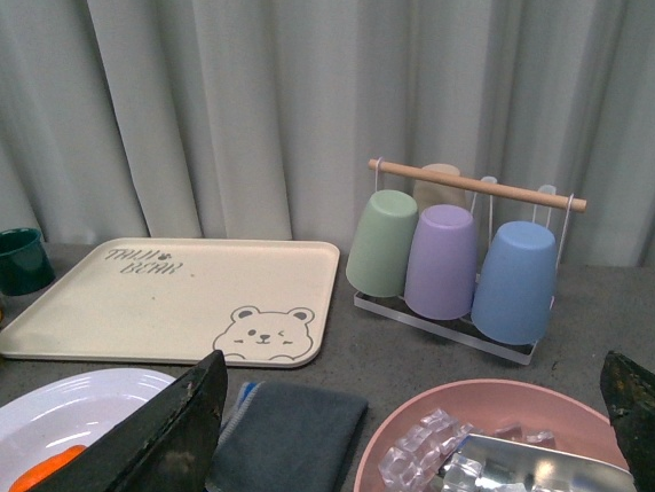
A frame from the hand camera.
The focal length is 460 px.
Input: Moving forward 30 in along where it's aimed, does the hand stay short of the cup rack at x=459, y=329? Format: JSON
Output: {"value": false}
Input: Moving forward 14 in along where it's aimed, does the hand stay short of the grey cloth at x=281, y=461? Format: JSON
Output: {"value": false}
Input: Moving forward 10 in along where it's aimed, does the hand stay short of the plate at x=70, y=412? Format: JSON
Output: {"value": false}
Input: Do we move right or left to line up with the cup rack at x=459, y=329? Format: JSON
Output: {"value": "right"}
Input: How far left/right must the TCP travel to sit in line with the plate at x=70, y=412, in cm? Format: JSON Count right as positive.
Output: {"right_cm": -28.5}
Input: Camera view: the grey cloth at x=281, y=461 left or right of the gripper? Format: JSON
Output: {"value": "left"}
